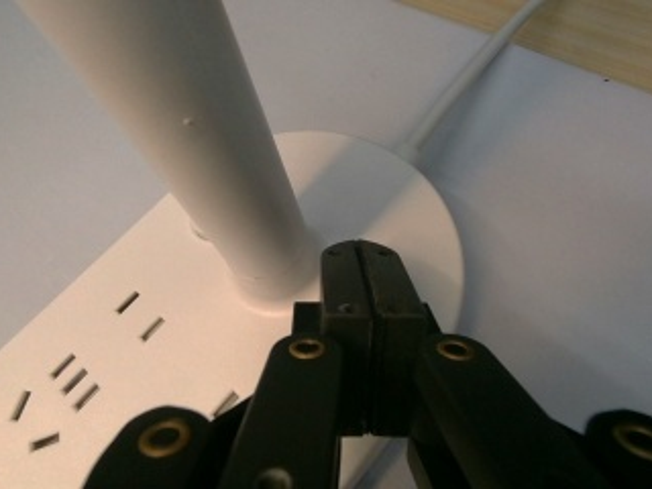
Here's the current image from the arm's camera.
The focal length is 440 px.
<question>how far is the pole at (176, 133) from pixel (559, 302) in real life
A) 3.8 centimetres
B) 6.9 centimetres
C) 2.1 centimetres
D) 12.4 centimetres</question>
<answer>D</answer>
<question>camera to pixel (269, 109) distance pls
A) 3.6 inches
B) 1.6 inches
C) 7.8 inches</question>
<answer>C</answer>
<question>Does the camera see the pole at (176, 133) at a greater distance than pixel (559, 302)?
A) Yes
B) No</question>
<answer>B</answer>
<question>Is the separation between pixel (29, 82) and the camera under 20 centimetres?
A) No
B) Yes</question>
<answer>A</answer>
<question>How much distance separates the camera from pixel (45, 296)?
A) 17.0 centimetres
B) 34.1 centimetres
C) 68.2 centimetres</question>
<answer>A</answer>
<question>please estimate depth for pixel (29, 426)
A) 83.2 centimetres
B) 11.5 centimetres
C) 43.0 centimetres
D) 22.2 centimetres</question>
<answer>B</answer>
